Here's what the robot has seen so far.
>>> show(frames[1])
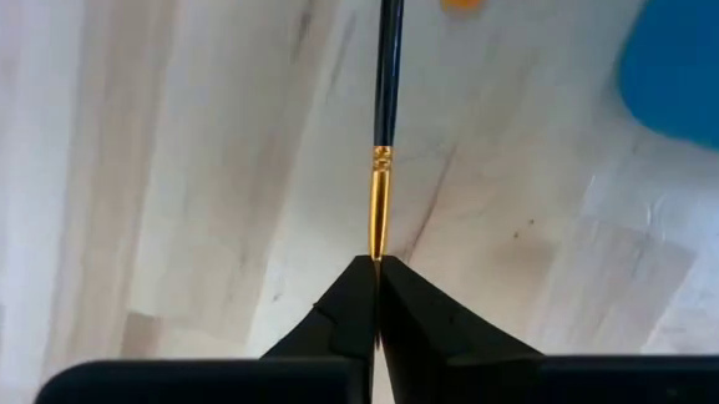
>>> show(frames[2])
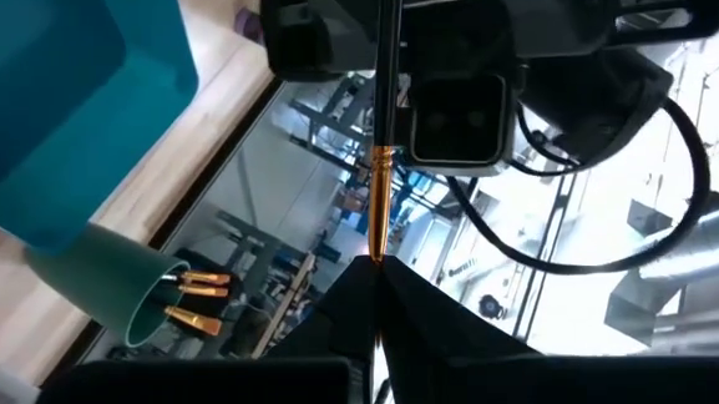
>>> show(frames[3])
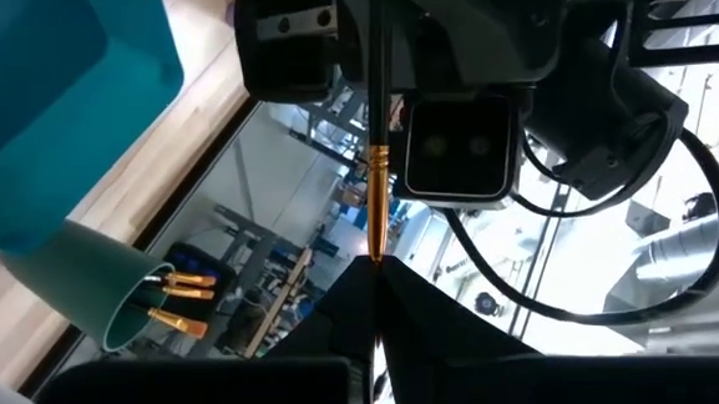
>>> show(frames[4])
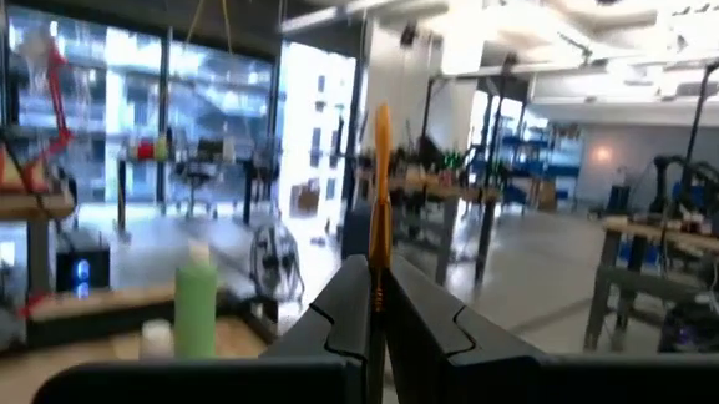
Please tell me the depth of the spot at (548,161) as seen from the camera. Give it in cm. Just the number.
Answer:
510.9
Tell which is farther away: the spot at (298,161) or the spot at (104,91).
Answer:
spot at (298,161)
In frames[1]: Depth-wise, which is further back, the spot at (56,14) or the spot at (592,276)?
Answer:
spot at (592,276)
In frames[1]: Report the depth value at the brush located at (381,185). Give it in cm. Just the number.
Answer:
12.6
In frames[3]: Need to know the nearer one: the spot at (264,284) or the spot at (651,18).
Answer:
spot at (651,18)
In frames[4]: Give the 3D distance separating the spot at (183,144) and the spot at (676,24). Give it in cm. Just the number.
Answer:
510.8
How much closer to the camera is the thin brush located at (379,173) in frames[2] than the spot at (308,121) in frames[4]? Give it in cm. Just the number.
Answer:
492.2
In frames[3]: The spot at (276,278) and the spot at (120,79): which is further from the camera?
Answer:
spot at (276,278)
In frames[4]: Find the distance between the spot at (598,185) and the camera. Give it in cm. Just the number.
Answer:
494.3
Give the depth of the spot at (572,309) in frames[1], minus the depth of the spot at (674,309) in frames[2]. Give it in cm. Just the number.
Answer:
-237.5
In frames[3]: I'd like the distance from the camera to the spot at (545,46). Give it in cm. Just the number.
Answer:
12.4
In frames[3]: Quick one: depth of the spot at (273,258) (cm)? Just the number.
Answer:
323.1
